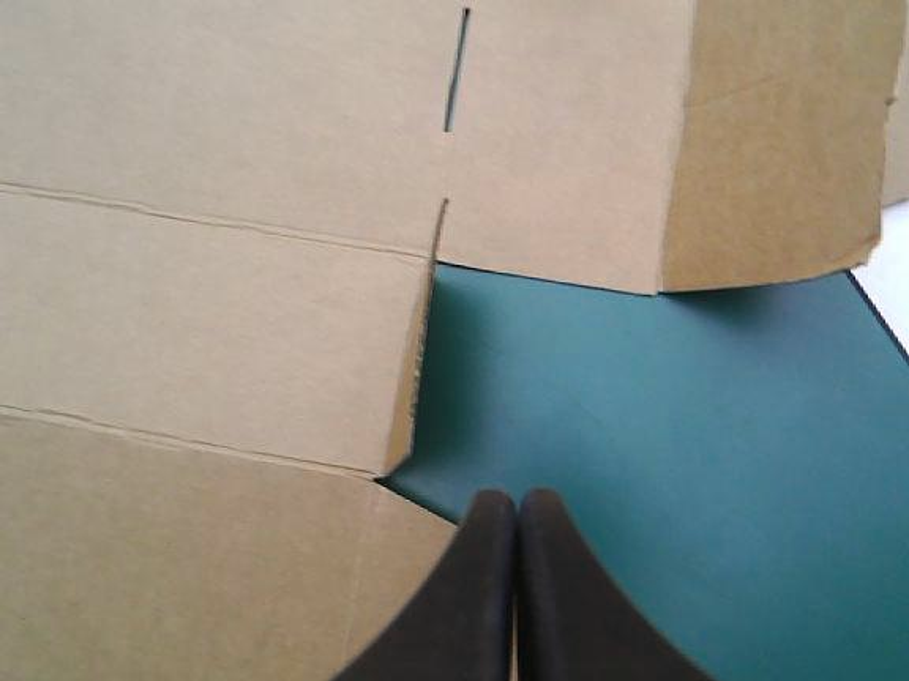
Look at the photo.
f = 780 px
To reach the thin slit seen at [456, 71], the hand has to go left.
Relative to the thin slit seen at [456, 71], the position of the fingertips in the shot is lower.
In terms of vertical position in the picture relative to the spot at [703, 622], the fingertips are further up.
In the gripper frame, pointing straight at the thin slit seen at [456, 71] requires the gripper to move up.
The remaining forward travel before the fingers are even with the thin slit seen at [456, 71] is 0.284 meters.
